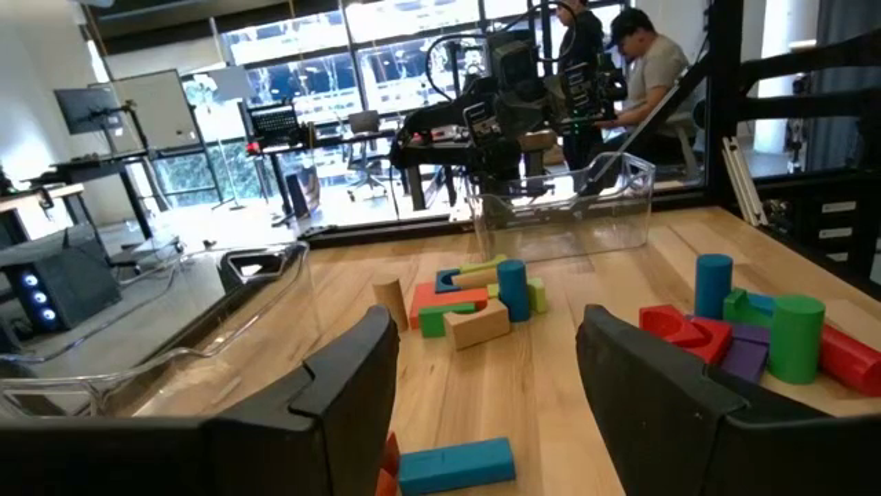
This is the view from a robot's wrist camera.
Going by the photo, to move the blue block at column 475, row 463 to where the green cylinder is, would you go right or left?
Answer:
right
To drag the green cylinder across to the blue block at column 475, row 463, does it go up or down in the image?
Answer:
down
